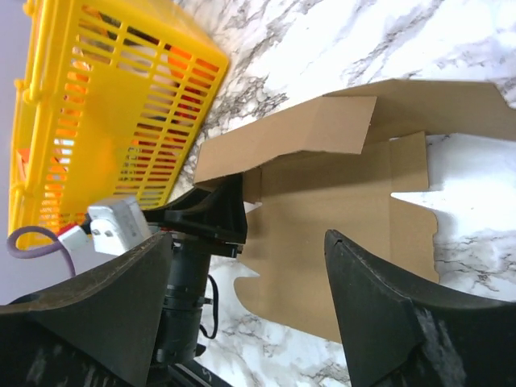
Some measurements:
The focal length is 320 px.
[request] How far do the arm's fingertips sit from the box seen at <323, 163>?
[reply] 210 mm.
